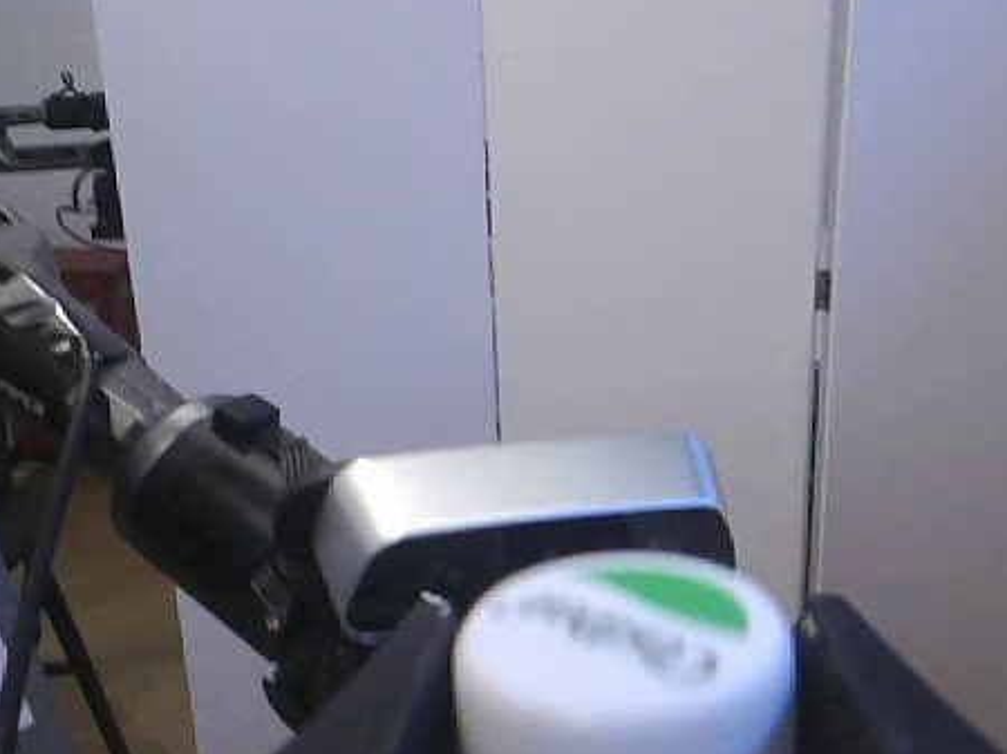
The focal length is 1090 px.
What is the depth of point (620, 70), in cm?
128.4
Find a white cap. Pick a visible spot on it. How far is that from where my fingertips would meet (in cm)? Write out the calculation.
Where the fingertips would meet: pixel (622, 628), depth ≈ 12.1 cm
White cap: pixel (623, 681), depth ≈ 9.9 cm
Forward = object depth − fingertip depth = 9.9 − 12.1 = -2.2 cm
Right of the fingertips ≈ 0.0 cm
Down from the fingertips ≈ 0.0 cm
Straight-line distance = √(forward² + right² + down²) = √((-2.2)² + 0.0² + 0.0²) = 2.2 cm
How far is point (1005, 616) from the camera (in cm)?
153.2
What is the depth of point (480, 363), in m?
1.406
